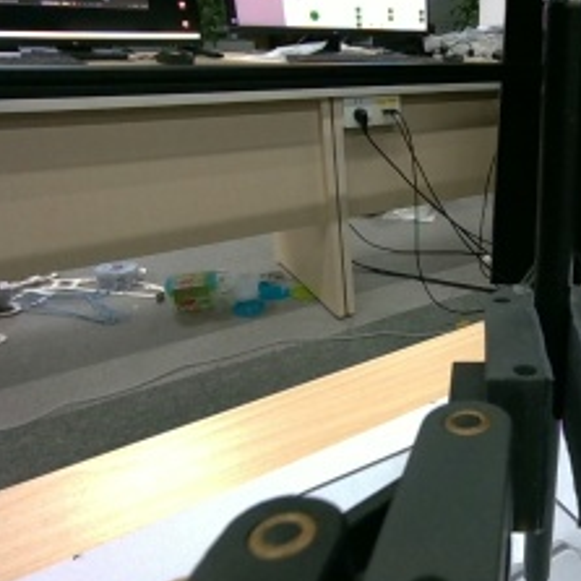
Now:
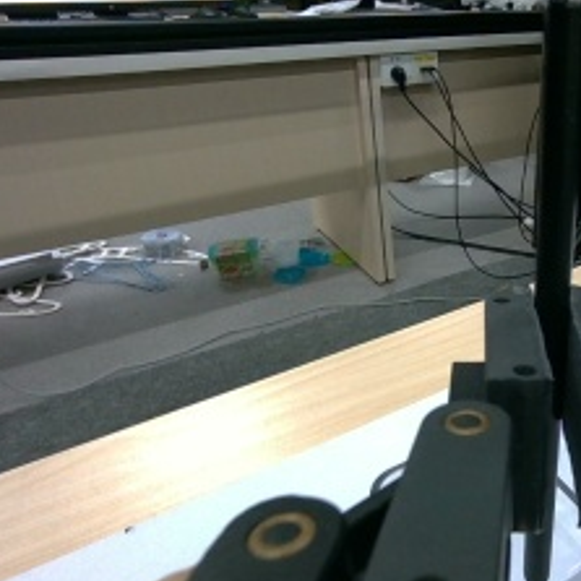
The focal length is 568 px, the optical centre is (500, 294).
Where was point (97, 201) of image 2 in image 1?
[51, 234]
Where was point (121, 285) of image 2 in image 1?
[71, 317]
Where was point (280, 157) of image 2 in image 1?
[241, 193]
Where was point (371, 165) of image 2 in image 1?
[333, 201]
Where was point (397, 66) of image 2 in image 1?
[359, 108]
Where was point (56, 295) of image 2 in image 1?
[0, 328]
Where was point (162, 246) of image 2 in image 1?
[117, 278]
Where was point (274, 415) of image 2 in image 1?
[222, 449]
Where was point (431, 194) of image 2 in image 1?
[392, 229]
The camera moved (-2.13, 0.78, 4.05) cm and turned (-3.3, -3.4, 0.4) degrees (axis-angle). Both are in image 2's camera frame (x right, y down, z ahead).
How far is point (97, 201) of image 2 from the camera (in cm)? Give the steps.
Same point in image 1: (51, 234)
Lens distortion: small
With the camera's turn undone = (51, 234) rotated by (3.3, 3.4, -0.4) degrees = (100, 207)
Shift in y = 207 - 201 = 6 px, too small to triangulate
Estimated depth ≈ 123.9 cm
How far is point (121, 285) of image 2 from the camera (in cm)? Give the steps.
Same point in image 1: (71, 317)
Lens distortion: small
With the camera's turn undone = (71, 317) rotated by (3.3, 3.4, -0.4) degrees = (122, 287)
Shift in y = 287 - 285 = 2 px, too small to triangulate
Estimated depth ≈ 177.3 cm
